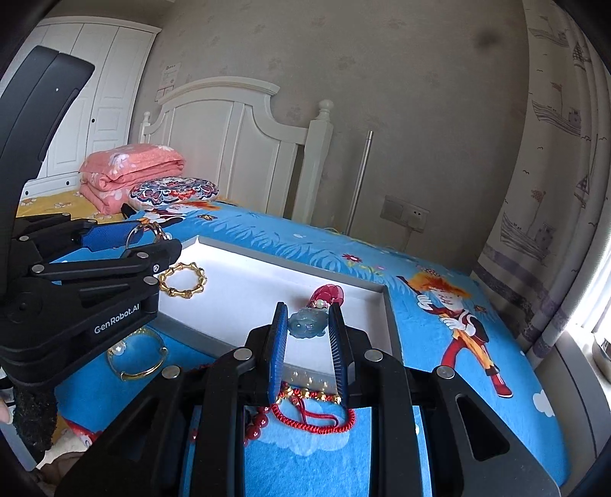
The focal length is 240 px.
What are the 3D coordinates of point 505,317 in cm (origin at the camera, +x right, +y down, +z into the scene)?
(49.8, 16.3, 42.1)

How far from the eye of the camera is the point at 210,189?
2.786ft

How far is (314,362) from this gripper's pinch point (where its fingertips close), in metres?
0.103

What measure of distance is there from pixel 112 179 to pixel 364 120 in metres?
1.107

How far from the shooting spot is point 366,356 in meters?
0.077

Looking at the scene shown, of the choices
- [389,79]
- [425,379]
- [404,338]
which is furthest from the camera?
[389,79]

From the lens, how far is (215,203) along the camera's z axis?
1.957 feet

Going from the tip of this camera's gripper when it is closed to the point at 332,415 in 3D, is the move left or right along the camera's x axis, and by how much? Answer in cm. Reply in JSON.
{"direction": "right", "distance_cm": 1.9}

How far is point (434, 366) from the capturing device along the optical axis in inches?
8.81

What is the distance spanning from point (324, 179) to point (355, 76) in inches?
18.27

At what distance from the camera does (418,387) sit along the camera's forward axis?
0.209 ft

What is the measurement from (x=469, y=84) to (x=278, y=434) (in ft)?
3.537

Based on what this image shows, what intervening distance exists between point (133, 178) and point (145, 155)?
0.139m

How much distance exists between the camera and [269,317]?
0.253 m

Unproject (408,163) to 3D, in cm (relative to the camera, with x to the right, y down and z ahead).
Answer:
(36.9, -32.7, 76.0)

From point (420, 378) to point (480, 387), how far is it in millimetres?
237

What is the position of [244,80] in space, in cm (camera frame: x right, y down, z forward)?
(-29.1, -79.2, 84.5)

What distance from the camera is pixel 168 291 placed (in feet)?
0.774

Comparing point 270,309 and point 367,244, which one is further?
point 367,244

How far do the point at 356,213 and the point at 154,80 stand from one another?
196.8cm

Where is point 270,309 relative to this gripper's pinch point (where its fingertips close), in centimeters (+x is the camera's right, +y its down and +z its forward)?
(-4.4, 2.9, 13.8)

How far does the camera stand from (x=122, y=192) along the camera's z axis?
2.732 feet

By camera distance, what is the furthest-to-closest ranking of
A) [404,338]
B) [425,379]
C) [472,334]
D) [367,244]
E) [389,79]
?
[389,79], [367,244], [472,334], [404,338], [425,379]

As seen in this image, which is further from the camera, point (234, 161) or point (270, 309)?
point (234, 161)

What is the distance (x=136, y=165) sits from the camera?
0.876 metres

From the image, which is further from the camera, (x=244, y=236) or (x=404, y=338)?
(x=244, y=236)

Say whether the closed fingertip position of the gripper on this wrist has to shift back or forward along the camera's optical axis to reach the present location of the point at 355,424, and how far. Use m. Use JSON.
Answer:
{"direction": "forward", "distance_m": 0.022}
